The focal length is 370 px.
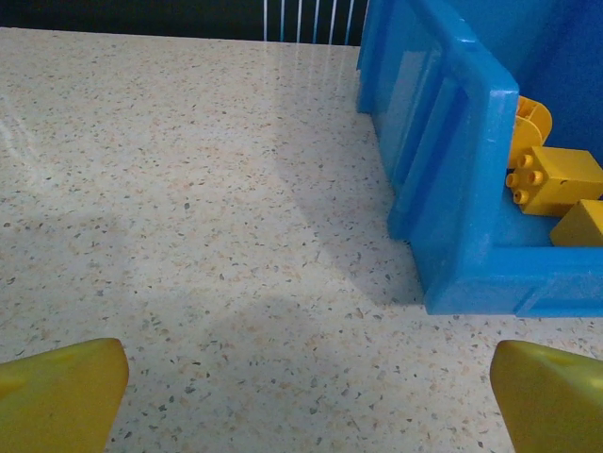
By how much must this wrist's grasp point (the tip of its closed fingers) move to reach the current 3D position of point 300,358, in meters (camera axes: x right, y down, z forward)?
(-0.002, 0.027, 0.076)

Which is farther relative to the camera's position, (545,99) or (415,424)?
(545,99)

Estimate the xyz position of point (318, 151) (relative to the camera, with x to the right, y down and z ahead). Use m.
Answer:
(0.013, -0.055, 0.272)

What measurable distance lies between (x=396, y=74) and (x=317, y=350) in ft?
0.546

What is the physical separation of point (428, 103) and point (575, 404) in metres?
0.135

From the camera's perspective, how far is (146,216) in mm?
218

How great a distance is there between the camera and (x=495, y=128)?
11.9 cm

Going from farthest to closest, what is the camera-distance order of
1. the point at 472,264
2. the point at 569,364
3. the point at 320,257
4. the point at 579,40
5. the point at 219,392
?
the point at 579,40 → the point at 320,257 → the point at 219,392 → the point at 472,264 → the point at 569,364

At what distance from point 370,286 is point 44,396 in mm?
155

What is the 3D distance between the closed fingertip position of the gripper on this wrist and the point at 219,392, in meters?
0.082

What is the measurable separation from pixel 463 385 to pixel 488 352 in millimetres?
23

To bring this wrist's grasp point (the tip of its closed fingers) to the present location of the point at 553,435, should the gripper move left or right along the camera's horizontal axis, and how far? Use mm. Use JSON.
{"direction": "right", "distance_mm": 48}

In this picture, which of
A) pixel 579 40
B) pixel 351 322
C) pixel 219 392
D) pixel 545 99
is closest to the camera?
pixel 219 392

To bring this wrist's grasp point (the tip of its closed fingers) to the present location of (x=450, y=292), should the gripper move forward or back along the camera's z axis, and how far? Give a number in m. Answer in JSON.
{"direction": "forward", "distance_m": 0.052}

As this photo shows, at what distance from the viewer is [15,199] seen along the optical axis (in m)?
0.219

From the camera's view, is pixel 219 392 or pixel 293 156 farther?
pixel 293 156

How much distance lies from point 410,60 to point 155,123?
19.0 cm

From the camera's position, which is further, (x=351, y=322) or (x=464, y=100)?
(x=351, y=322)

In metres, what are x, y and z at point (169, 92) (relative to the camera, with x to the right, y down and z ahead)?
(-0.112, -0.113, 0.310)

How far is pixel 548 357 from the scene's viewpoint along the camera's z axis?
0.078m

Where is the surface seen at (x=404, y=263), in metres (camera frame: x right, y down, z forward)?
(0.059, 0.022, 0.209)

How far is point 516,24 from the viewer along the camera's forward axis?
0.271 metres

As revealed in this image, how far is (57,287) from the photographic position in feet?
0.601

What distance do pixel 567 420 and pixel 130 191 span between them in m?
0.234

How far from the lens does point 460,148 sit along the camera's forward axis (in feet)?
0.474

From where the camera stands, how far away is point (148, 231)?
0.210 metres

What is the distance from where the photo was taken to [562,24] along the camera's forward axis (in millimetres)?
262
